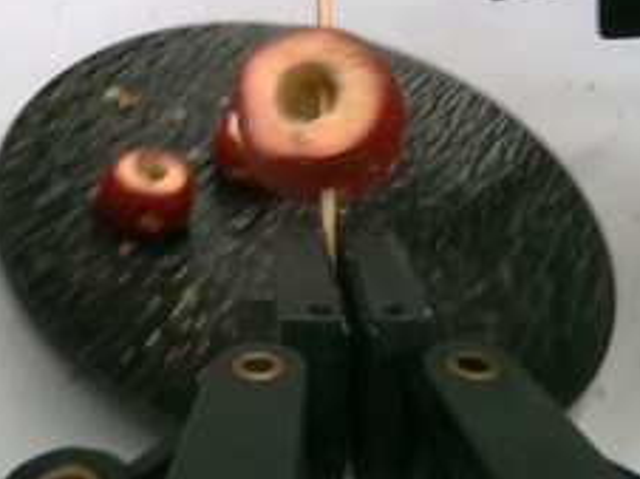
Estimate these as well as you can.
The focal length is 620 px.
the small round red fruit located at <143, 194> span across: 2.9 cm.
